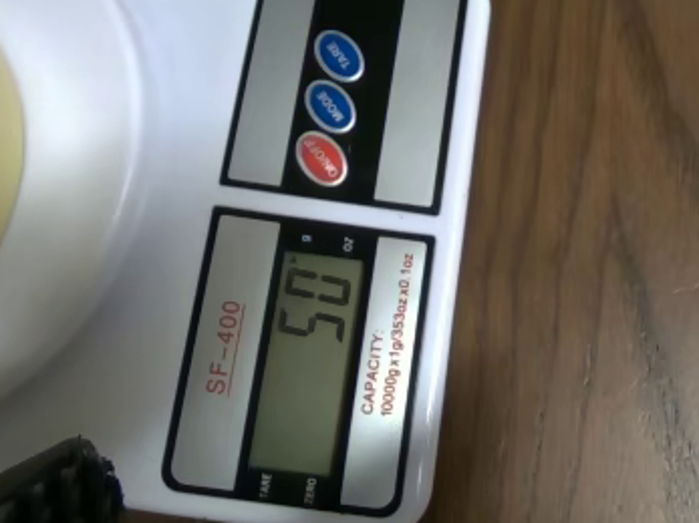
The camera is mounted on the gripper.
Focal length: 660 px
What's the display at (315, 306)'s width in meters? A rough figure will do. -> 0.02
Report the longest visible dimension of the display at (315, 306). Give it in meters. A rough figure will do. -> 0.05
How much distance separates the camera from the display at (315, 306) in meters? A rough figure will do. -> 0.16
